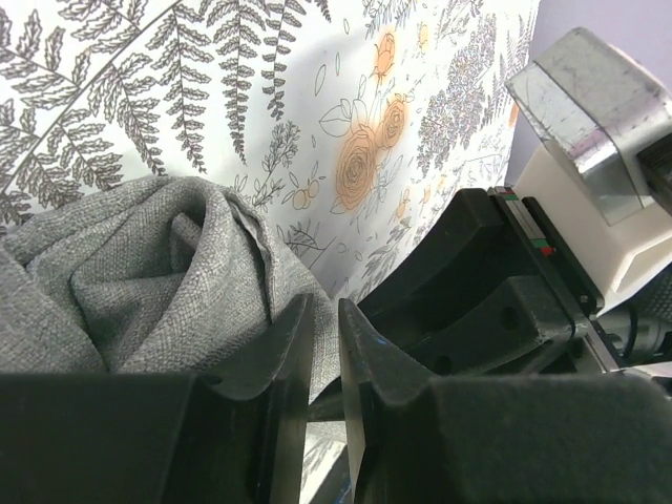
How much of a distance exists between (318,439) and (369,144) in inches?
7.91

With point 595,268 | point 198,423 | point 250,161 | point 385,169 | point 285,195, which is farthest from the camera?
point 385,169

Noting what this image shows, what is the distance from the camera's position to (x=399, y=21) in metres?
0.20

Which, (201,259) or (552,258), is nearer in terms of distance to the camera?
(201,259)

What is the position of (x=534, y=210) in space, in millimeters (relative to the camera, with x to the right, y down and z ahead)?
(75, -16, 148)

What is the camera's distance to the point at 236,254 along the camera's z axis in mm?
118

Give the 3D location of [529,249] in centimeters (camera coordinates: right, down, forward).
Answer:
(6.8, -0.2, 13.7)

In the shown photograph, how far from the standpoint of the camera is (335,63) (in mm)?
170

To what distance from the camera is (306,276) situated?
0.15 meters

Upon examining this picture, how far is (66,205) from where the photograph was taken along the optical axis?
0.10 m

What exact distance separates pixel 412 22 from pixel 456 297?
14.5 cm

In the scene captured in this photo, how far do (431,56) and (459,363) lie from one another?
18.9cm

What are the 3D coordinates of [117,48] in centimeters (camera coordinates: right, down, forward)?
(-5.0, -5.0, 9.7)

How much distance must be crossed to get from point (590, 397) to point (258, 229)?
0.10 m

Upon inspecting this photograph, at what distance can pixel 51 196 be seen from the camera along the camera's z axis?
9.6cm

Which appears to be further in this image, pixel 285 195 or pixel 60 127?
pixel 285 195

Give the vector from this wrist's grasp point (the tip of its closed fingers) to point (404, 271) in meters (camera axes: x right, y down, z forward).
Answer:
(0.034, -0.011, 0.024)

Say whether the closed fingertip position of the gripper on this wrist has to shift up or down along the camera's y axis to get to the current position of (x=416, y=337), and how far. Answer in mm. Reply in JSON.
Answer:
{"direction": "down", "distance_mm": 20}

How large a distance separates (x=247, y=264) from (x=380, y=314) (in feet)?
0.24

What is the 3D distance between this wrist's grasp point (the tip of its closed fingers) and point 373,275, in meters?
0.13

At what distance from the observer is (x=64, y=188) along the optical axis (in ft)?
0.32

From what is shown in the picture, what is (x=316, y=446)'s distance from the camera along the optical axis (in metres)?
0.29

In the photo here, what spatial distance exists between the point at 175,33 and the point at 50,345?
0.08m

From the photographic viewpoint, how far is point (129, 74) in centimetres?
10.2

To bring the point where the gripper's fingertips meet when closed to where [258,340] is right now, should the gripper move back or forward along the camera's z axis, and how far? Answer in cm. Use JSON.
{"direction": "back", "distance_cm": 5.1}

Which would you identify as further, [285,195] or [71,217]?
[285,195]

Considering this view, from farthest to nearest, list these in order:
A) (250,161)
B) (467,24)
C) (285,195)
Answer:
(467,24) → (285,195) → (250,161)
